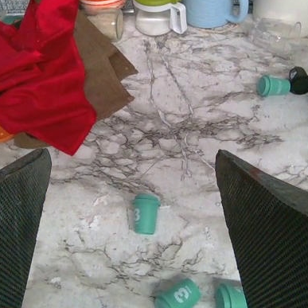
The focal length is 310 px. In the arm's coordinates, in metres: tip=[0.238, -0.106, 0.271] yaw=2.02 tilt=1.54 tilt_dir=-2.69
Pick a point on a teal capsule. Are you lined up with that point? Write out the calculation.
Teal capsule: pixel (145, 212)
Spot straight below the gripper: (142, 274)
Offset right in the picture: about 0.006 m
Offset up in the picture: about 0.064 m
Picture right, in the arm's axes = (cos(yaw), sin(yaw)) = (cos(2.02), sin(2.02)) = (-0.434, 0.901)
Picture up, in the arm's axes = (-sin(yaw), cos(yaw)) = (-0.901, -0.434)
Move = offset right * picture right + offset up * picture up = 0.006 * (-0.434, 0.901) + 0.064 * (-0.901, -0.434) = (-0.060, -0.022) m
New position = tip + move = (0.238, -0.106) + (-0.060, -0.022) = (0.178, -0.128) m
Distance to move = sqrt((-0.060)^2 + (-0.022)^2) = 0.064 m
Lined up (within 0.02 m)? 0.064 >= 0.02, so no
